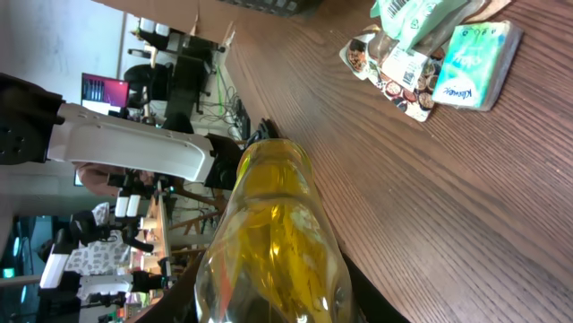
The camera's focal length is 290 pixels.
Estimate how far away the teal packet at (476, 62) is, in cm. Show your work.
Real span ~ 7.6 cm
Opposite edges: (461, 107), (491, 22)
Span in the image = sqrt((491 - 461)**2 + (107 - 22)**2) = 90 px
Depth = focal length * real span / span in the image = 290 * 7.6 / 90 = 24.5 cm
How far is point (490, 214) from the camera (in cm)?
26.3
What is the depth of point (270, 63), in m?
0.676
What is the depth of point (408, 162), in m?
0.341
